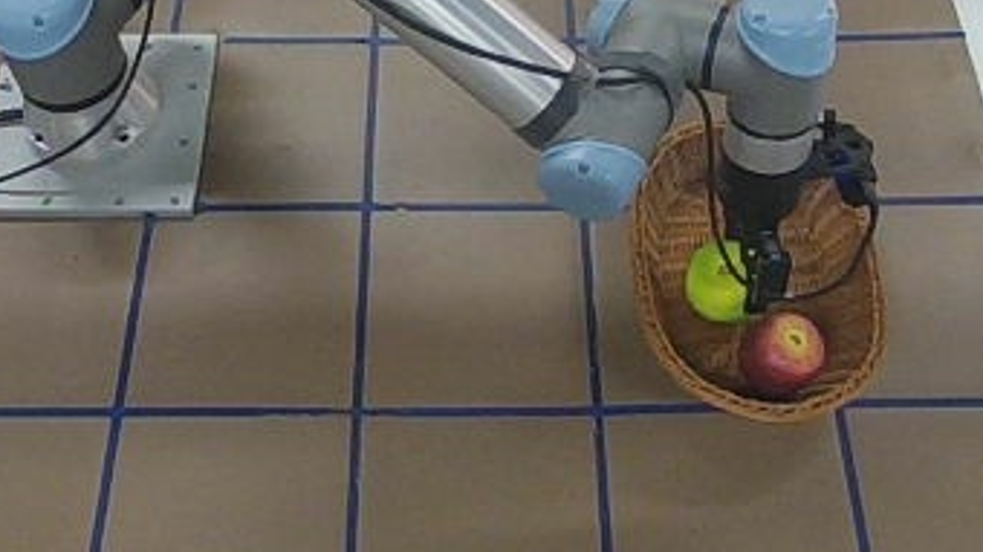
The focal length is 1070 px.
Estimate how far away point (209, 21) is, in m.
1.314
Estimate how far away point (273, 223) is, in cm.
118.0
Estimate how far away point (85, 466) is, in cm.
103.8
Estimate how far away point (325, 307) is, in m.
1.122
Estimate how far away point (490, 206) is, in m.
1.185
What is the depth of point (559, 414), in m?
1.061
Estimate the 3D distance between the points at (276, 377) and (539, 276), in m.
0.296
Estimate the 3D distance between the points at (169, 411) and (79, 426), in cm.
8.8
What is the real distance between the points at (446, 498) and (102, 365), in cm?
37.9
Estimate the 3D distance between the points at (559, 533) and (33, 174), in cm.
69.2
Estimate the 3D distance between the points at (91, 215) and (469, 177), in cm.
42.2
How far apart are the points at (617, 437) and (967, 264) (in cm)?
43.3
